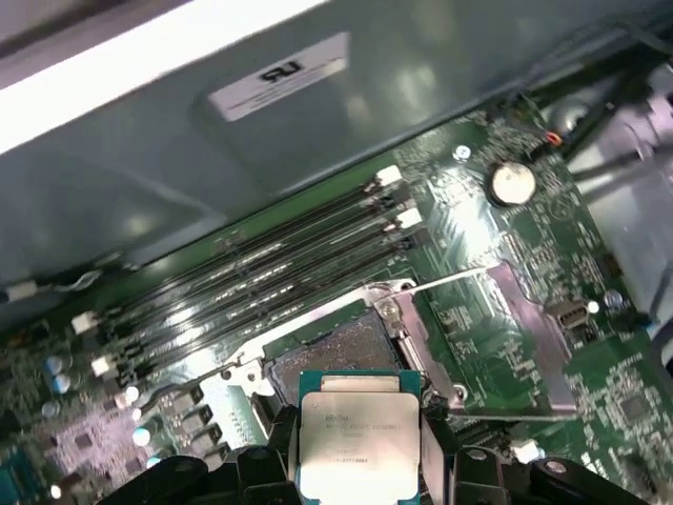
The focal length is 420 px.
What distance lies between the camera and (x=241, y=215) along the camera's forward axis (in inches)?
7.73

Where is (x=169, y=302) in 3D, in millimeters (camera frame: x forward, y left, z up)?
(196, 78, -21)

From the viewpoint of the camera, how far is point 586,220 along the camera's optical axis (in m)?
0.20

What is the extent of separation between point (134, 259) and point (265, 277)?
0.06 metres

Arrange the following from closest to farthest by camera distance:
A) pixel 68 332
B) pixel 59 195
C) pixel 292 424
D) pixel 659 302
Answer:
pixel 59 195 < pixel 292 424 < pixel 659 302 < pixel 68 332

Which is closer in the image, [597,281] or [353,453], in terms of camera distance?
[353,453]

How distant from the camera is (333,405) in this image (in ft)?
0.50

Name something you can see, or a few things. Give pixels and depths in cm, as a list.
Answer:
- round silver coin battery (512,181): 19.4 cm
- open square processor socket (337,352): 19.4 cm
- cpu (358,430): 15.1 cm

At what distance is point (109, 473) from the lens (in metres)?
0.20

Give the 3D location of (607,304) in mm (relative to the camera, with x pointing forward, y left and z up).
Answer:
(200, -132, -22)

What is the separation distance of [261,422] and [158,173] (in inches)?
5.07

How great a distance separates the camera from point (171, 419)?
197 millimetres

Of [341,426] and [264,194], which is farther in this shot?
[264,194]

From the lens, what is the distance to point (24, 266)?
134 millimetres

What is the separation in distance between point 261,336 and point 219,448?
0.183 feet

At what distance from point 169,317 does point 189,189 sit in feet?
0.29

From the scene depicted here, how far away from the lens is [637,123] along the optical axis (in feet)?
0.72

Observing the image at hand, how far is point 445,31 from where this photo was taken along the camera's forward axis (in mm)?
104
